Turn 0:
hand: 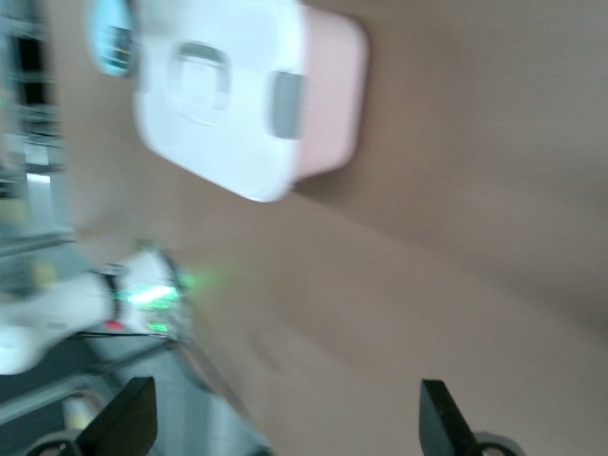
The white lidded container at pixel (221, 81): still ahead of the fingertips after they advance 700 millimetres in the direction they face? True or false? false
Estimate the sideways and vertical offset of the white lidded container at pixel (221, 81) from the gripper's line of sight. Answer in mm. 104 millimetres left; 187 millimetres up
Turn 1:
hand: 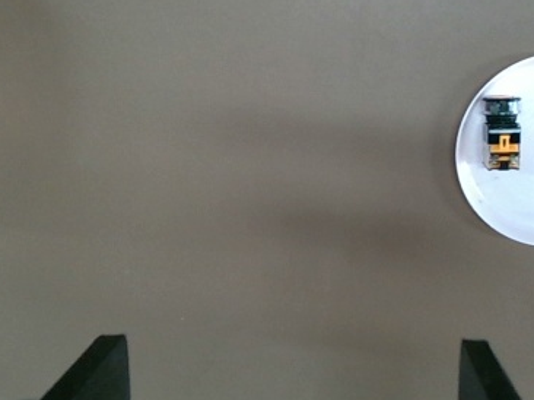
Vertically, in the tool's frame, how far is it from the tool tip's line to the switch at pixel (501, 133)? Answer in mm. 33 millimetres up
